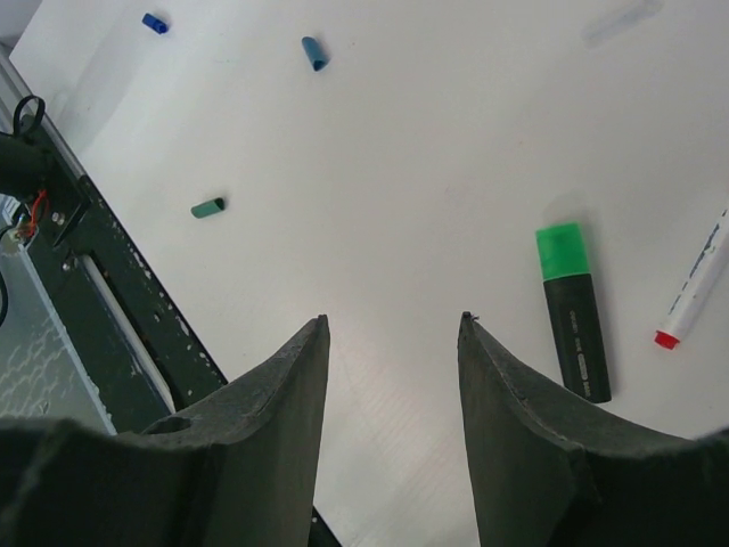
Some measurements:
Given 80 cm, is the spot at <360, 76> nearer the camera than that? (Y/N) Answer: Y.
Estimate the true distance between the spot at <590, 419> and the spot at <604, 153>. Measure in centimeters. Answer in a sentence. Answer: The vector from the spot at <590, 419> to the spot at <604, 153> has a length of 26.3 cm.
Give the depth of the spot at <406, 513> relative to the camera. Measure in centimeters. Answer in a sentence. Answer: The spot at <406, 513> appears at a camera distance of 31.9 cm.
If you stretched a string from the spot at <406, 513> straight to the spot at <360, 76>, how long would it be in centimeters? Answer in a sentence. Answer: Taking depth into account, the spot at <406, 513> and the spot at <360, 76> are 32.7 cm apart.
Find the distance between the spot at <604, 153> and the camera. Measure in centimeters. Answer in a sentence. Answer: The spot at <604, 153> lies at roughly 29.2 cm from the camera.
